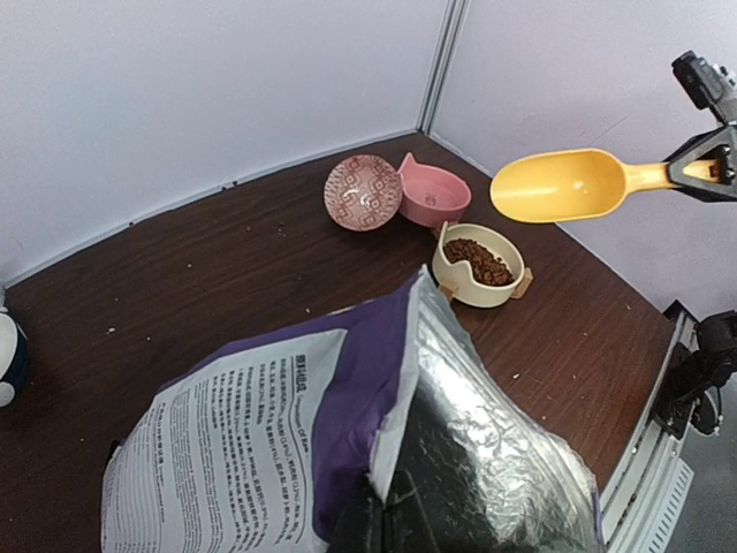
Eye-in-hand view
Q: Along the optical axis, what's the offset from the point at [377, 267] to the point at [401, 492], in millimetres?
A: About -462 millimeters
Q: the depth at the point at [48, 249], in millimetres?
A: About 440 millimeters
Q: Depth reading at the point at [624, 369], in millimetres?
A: About 494 millimeters
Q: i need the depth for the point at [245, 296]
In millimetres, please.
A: About 468 millimeters
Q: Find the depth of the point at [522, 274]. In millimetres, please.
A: About 502 millimeters
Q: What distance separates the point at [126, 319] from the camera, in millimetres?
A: About 409 millimeters
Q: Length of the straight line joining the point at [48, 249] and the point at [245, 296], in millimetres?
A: About 342 millimeters
